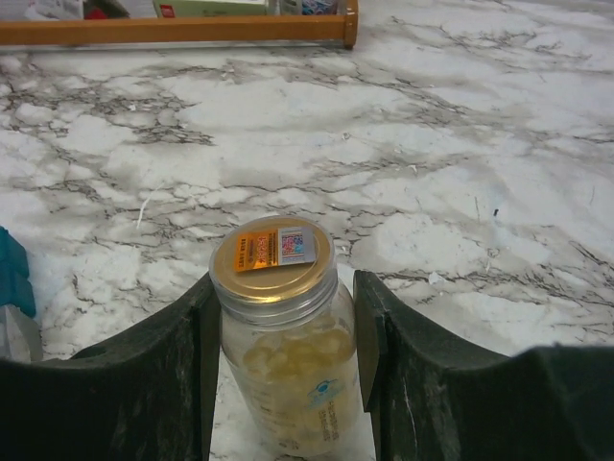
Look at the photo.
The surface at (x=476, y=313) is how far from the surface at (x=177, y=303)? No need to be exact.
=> Around 7 inches.
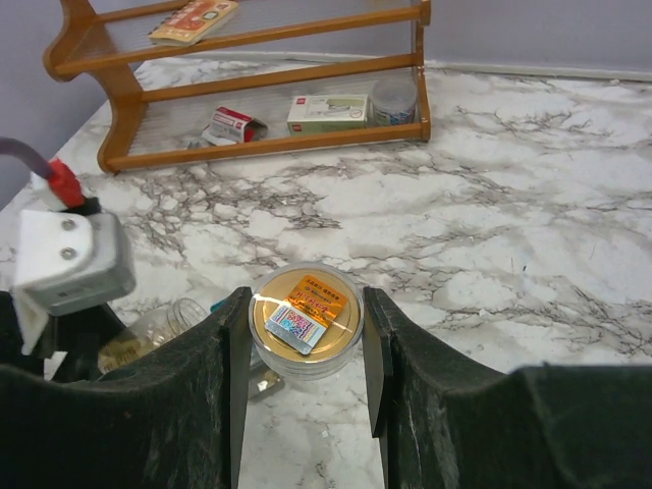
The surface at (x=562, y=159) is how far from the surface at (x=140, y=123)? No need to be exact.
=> Around 26 inches.
